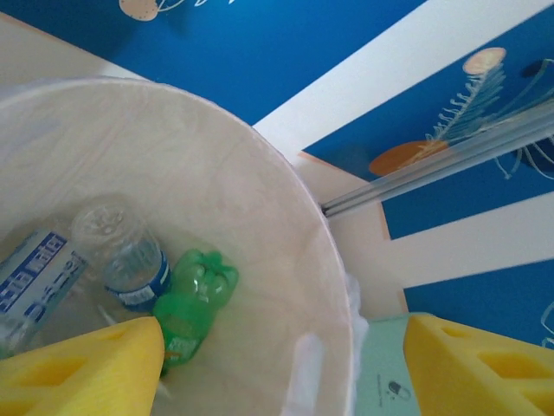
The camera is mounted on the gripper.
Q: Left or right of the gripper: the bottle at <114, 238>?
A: In this image, the bottle at <114, 238> sits on the gripper's left.
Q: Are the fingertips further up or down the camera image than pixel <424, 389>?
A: In the camera image, the fingertips appear further up.
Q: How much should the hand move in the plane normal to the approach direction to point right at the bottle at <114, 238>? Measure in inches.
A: Aligning the claw with the bottle at <114, 238> in the end effector's frame takes 5.9 in left and 3.4 in down.
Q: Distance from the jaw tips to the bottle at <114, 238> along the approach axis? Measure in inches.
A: Along the tool axis, the bottle at <114, 238> sits beyond the tool tip by 7.6 in.
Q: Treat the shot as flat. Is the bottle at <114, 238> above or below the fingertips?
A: In the shot, the bottle at <114, 238> is above the fingertips.
